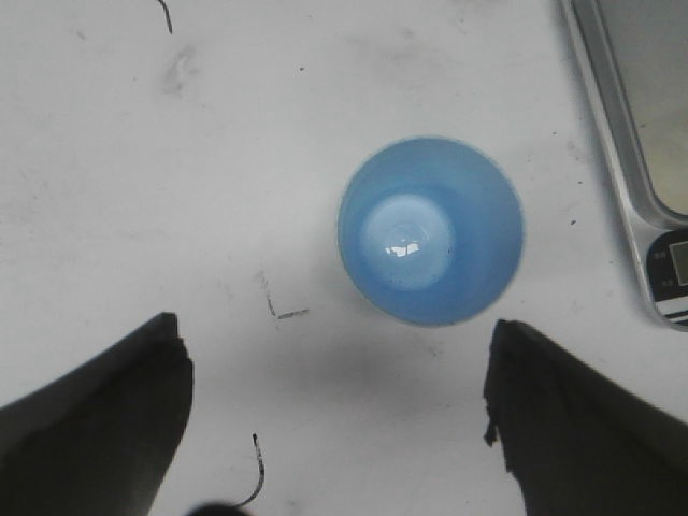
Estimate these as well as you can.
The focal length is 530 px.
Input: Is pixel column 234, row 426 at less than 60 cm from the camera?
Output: yes
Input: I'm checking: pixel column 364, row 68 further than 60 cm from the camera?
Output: no
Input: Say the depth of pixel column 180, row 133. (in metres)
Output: Around 0.295 m.
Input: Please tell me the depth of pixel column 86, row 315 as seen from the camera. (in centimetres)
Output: Estimated at 28.4 cm.
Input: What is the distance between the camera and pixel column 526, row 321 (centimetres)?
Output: I'd say 28.5 cm.
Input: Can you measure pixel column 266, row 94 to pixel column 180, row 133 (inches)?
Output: 2.1 in
